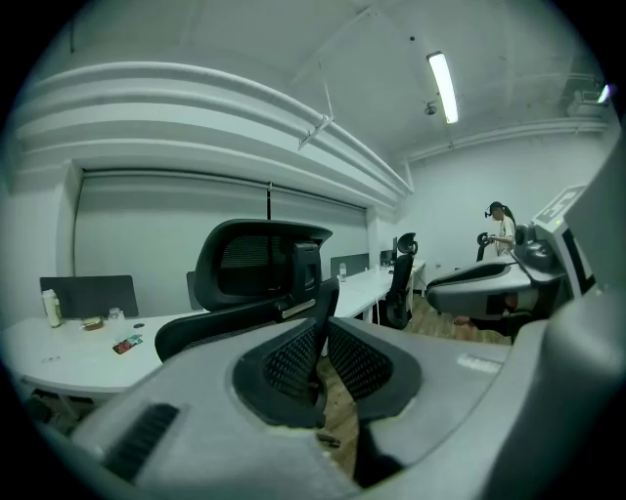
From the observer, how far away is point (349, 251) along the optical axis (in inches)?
80.98

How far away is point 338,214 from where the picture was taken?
6.439 feet

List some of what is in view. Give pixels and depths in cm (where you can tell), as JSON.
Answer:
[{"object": "chair", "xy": [259, 263], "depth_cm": 27.2}, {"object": "person", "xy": [502, 229]}]

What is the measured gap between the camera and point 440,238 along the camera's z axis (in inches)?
88.44

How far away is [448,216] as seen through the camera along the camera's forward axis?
6.951ft

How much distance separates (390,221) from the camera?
2666mm

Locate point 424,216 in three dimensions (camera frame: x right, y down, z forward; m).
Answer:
(2.110, -0.625, 2.430)

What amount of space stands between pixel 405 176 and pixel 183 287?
357.5 centimetres

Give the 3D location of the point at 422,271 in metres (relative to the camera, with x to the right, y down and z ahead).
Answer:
(2.082, 0.455, 2.501)

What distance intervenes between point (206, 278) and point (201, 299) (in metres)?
0.038

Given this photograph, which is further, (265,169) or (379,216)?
(379,216)

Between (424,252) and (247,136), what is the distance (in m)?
3.182

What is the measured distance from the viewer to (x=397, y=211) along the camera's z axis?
2.821 m

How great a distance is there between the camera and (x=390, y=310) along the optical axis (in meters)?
1.089

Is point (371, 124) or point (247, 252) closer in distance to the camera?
point (247, 252)

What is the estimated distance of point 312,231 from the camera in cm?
29.5

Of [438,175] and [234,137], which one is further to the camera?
[438,175]

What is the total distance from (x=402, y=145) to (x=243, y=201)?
10.155 ft
